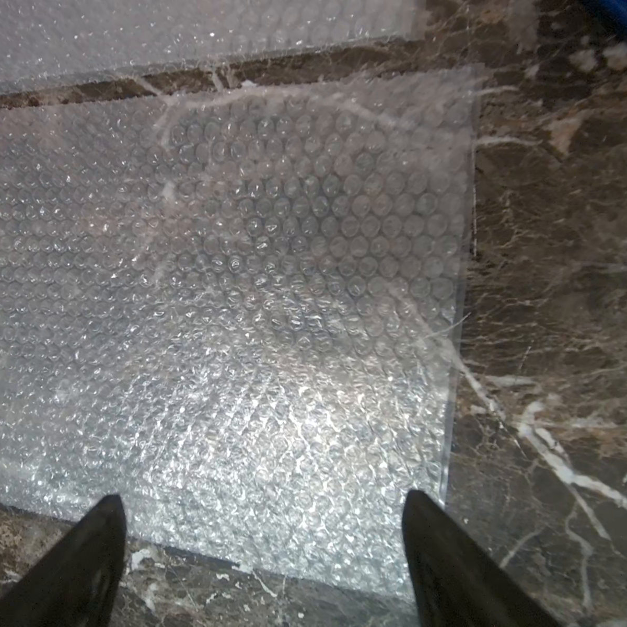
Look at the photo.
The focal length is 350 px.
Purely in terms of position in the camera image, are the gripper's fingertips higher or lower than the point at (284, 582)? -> higher
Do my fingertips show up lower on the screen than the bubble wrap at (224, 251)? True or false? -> true
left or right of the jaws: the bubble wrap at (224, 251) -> left
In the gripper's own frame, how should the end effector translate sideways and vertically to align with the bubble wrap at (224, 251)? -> left: 0.9 inches / up: 1.0 inches
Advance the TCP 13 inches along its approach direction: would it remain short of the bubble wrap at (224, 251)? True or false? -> false
